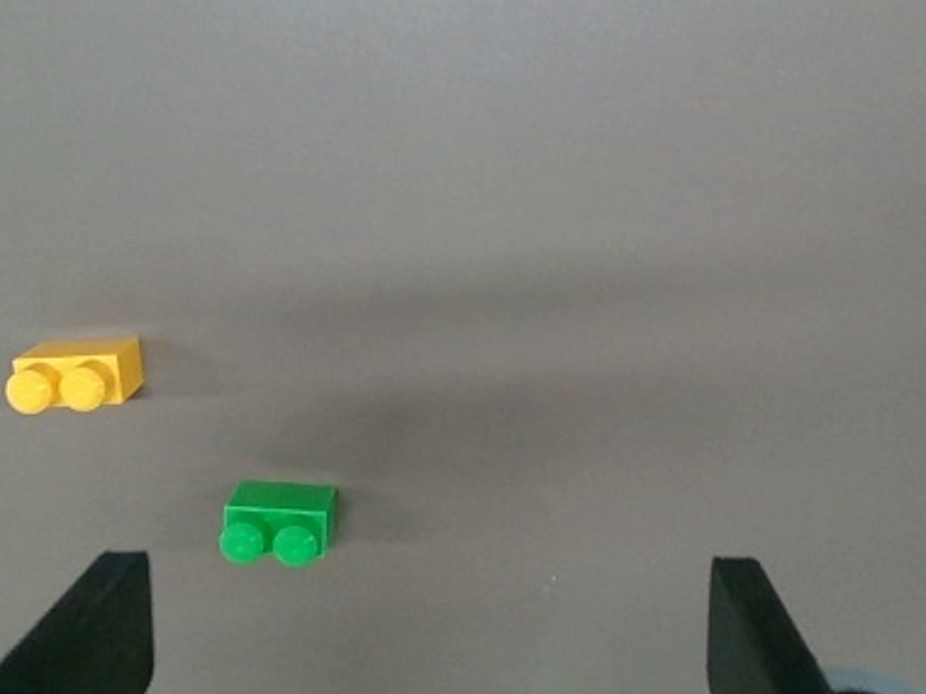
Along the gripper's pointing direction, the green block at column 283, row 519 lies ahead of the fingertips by 0.396 metres.
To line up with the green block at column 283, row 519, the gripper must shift left.
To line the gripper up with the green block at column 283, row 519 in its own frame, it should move 0.119 metres left and 0.155 metres down.
